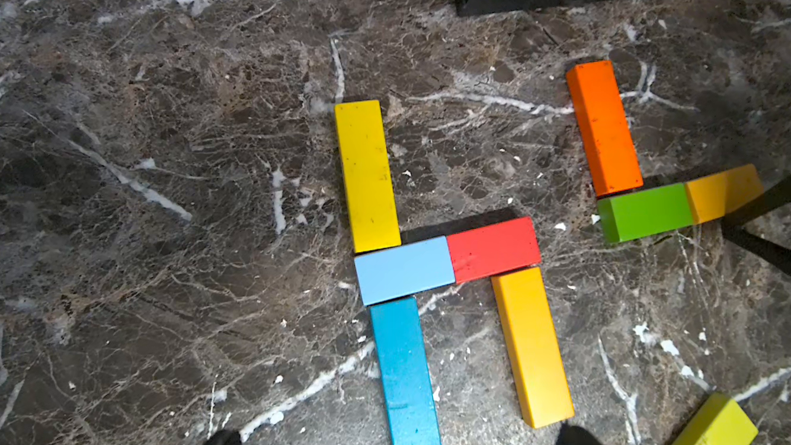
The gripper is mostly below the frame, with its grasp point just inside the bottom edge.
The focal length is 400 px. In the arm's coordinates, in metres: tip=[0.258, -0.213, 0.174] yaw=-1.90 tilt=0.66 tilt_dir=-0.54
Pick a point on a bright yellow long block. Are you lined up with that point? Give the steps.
Bright yellow long block: at (519, 290)
Where the gripper would land if it went straight down: (353, 349)
Gap right in the image ≈ 0.106 m
Gap up in the image ≈ 0.034 m
Image right, in the arm's axes = (cos(yaw), sin(yaw)) = (cos(-1.90), sin(-1.90)) = (-0.323, -0.946)
Image up, in the arm's axes = (-sin(yaw), cos(yaw)) = (0.946, -0.323)
Move = gap right × image right + gap up × image up = 0.106 × (-0.323, -0.946) + 0.034 × (0.946, -0.323) = (-0.002, -0.111) m
New position = tip + move = (0.258, -0.213) + (-0.002, -0.111) = (0.256, -0.324) m
Length of the move = √((-0.002)² + (-0.111)²) = 0.111 m
Lined up (within 0.02 m)? 0.111 ≥ 0.02, so no
